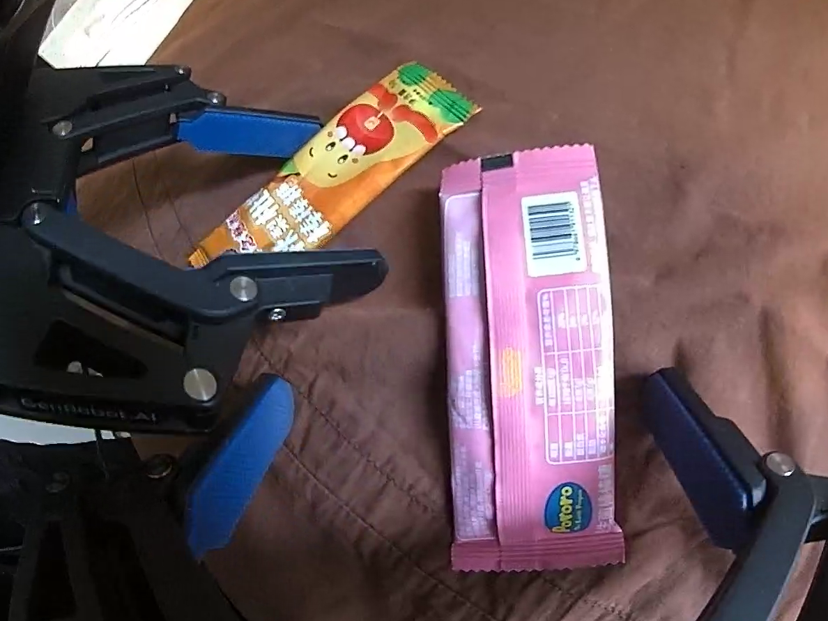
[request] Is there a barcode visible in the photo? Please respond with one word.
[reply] Yes
[request] Depth of the orange packet near (339, 173) from the viewer? Round it.
[reply] ~15 centimeters
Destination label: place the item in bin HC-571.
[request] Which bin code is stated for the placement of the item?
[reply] The stated bin code is HC-571.
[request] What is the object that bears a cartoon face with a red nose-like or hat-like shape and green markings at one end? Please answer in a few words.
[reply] An orange and yellow wrapped packet
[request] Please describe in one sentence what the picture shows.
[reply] Black robotic grippers with blue finger pads are positioned around two colourful printed packets lying on a brown fabric surface.
[request] Planning a pinch grasp: is the pink snack packet near (534, 348) narrower than the 3 centimeters finger gap?
[reply] no
